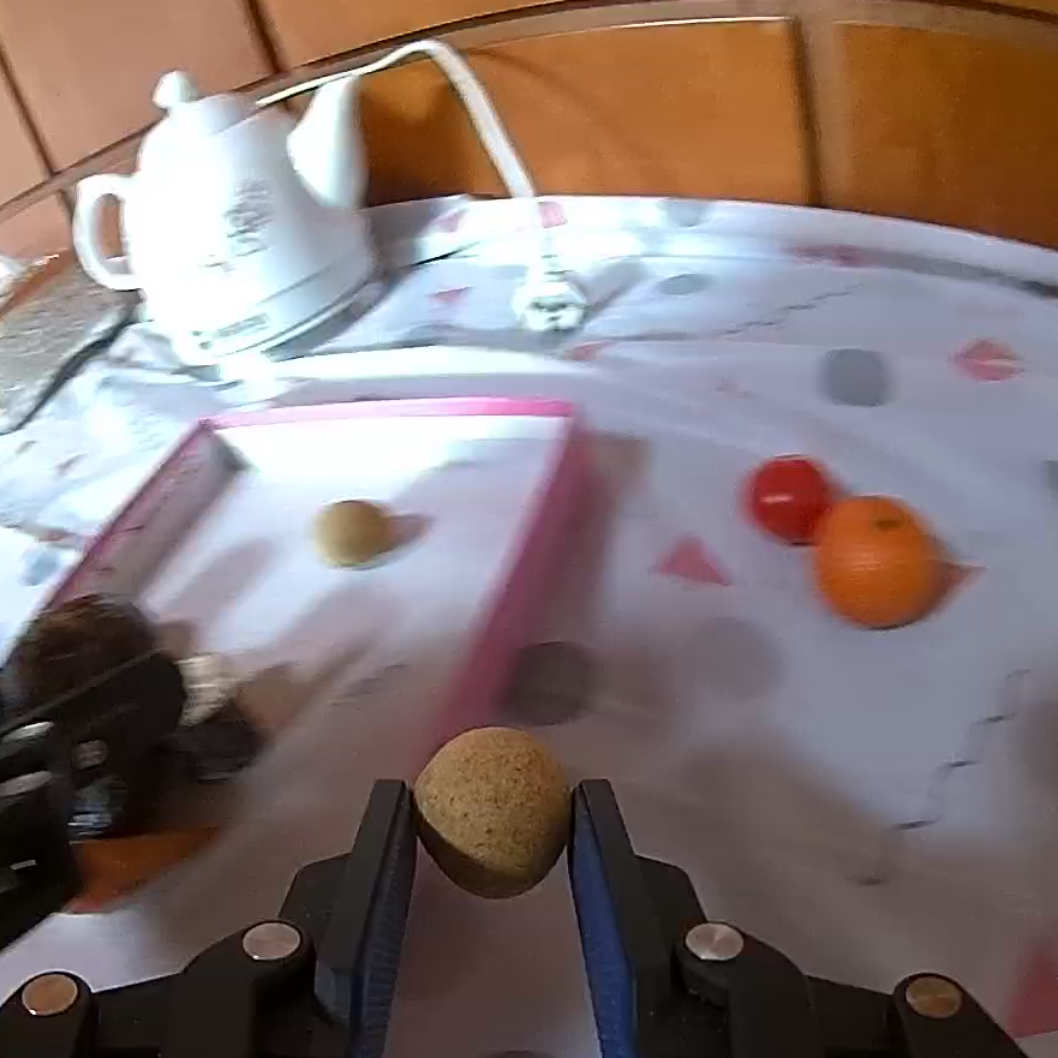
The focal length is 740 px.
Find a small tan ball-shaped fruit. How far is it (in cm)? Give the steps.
Location: (495, 802)
Opposite edges: (436, 753), (551, 867)
Size in the image = √((551 − 436)² + (867 − 753)²) = 162 px
True size ≈ 2.6 cm
Distance = focal length × true size / size in the image = 740 × 2.6 / 162 = 11.9 cm
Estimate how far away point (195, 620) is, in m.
0.275
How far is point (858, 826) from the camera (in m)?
0.166
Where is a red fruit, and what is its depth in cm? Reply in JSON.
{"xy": [789, 494], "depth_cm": 22.4}
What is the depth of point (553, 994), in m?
0.156
